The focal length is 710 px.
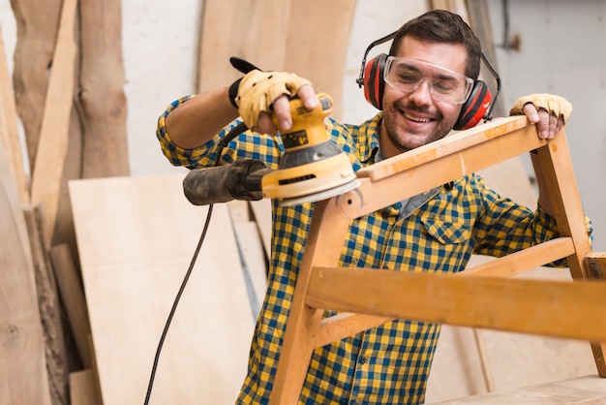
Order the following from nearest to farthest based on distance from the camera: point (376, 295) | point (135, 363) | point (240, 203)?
1. point (376, 295)
2. point (135, 363)
3. point (240, 203)

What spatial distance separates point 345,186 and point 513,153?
21.0 inches

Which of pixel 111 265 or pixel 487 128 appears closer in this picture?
pixel 487 128

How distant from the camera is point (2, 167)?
271 centimetres

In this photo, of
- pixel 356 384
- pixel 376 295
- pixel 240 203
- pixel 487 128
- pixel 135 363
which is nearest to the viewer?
pixel 376 295

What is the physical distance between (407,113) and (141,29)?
1.74 metres

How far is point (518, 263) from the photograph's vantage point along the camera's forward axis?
1608mm

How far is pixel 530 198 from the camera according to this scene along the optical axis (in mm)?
3531

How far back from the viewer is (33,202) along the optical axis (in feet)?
9.73

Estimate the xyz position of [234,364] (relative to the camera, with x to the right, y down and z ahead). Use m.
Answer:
(-0.28, 0.66, 2.88)

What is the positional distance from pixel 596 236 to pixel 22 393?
2.78 m

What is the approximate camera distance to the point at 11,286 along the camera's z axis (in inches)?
105

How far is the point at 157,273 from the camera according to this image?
2902 mm

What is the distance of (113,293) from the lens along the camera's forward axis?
2809 mm

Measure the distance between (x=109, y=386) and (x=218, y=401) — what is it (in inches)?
16.6

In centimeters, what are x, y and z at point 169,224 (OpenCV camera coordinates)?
(-56, 9, 299)

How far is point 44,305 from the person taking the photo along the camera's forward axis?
284 cm

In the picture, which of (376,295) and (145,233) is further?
(145,233)

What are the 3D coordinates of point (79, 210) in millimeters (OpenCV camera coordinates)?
(-901, 33, 2871)

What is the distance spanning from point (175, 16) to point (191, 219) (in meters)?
0.94

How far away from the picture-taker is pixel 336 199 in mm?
1277

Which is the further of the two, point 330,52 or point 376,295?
point 330,52

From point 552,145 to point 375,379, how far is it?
72 cm
